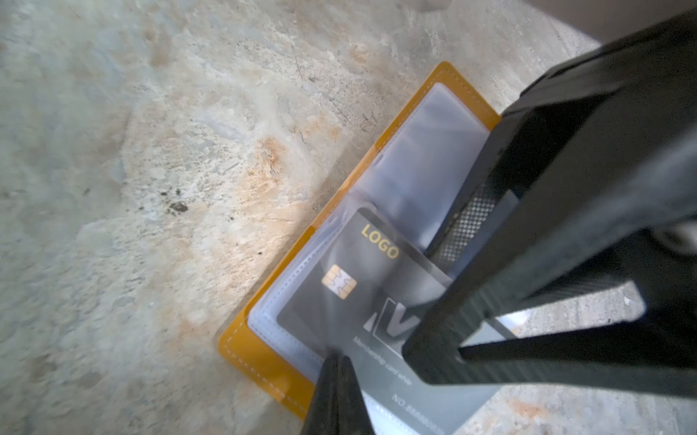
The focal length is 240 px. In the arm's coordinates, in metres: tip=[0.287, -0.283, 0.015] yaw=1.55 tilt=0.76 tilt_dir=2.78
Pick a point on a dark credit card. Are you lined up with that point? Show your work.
Dark credit card: pixel (362, 287)
Going straight down, the gripper lands at: (325, 364)
Error right in the picture ≈ 0.008 m
Error up in the picture ≈ 0.030 m
Picture right, in the arm's axes = (cos(yaw), sin(yaw)) = (cos(1.55), sin(1.55)) = (0.021, 1.000)
Picture up, in the arm's axes = (-sin(yaw), cos(yaw)) = (-1.000, 0.021)
Move = error right × picture right + error up × picture up = 0.008 × (0.021, 1.000) + 0.030 × (-1.000, 0.021) = (-0.030, 0.009) m
Target = tip + move = (0.287, -0.283) + (-0.030, 0.009) = (0.257, -0.274) m
Distance to move = √((-0.030)² + 0.009²) = 0.031 m
Lined up (within 0.02 m)? 0.031 ≥ 0.02, so no
